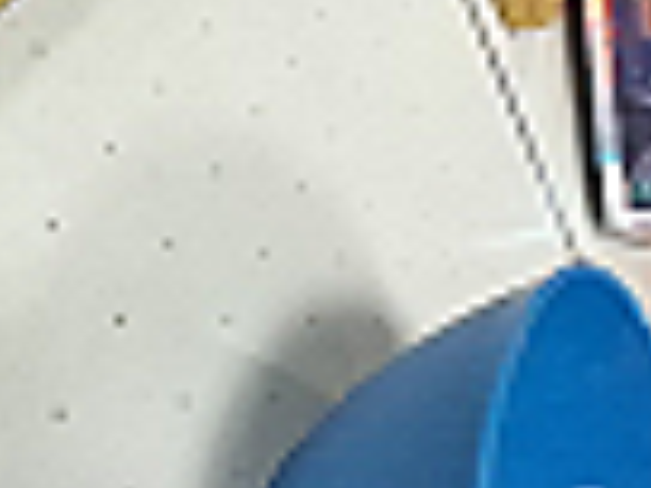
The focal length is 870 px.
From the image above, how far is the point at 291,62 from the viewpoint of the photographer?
9.80 inches

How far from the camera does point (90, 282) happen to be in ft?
0.561

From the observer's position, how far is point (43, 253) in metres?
0.161

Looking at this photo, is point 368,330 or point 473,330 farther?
point 368,330

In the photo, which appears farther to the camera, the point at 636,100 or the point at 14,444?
the point at 636,100

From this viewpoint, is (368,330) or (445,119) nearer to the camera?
(368,330)

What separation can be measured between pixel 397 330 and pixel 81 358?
0.425 ft

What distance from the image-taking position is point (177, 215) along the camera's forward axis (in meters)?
0.197

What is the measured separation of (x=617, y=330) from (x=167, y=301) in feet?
0.391

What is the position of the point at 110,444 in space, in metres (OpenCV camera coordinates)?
(-0.043, 0.041, 0.169)

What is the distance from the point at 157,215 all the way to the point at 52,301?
3.7 cm

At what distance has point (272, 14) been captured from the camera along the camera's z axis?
24.5 cm

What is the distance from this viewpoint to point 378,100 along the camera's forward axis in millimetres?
289

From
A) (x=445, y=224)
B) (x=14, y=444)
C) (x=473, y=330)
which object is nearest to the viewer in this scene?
(x=14, y=444)

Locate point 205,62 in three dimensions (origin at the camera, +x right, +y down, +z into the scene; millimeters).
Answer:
(-30, -45, 215)

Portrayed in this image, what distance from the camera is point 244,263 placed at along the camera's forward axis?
215 millimetres

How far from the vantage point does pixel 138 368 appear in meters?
0.179

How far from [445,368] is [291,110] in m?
0.094

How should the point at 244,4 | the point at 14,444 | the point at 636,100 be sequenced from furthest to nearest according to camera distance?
1. the point at 636,100
2. the point at 244,4
3. the point at 14,444

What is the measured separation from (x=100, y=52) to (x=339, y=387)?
11.3 cm

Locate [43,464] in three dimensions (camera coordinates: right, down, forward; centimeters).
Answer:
(-5.2, 4.1, 15.4)

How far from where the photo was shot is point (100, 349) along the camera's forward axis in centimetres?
17.0

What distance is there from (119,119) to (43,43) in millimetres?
24
